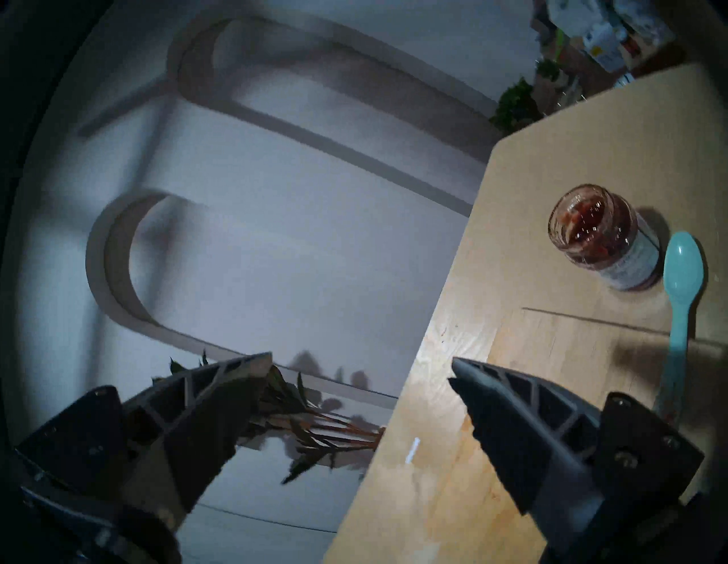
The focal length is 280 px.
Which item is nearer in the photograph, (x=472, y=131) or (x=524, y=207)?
(x=524, y=207)

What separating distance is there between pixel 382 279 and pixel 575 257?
1625mm

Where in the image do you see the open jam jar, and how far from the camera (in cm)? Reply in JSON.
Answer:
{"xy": [606, 240], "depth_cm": 15.4}

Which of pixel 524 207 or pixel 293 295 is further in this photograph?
pixel 293 295

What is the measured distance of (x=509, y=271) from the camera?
341mm

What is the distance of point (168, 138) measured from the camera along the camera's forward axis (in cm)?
132.3

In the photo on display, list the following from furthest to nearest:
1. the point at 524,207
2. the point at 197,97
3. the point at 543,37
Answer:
the point at 543,37, the point at 197,97, the point at 524,207

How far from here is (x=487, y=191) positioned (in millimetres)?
447

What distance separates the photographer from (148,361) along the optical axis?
1.416 metres

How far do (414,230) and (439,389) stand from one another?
1337mm

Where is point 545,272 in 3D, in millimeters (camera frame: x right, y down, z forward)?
(202, -11, 286)

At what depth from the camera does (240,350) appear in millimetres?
1698

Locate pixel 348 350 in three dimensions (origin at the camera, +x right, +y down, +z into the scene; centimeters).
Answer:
(-7.8, 44.7, 181.5)

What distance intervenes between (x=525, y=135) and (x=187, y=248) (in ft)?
5.759

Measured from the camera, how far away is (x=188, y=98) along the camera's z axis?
147.8 cm

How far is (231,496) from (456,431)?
225.0cm

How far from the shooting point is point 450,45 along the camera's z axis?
1.534 meters

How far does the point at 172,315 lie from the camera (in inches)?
63.05
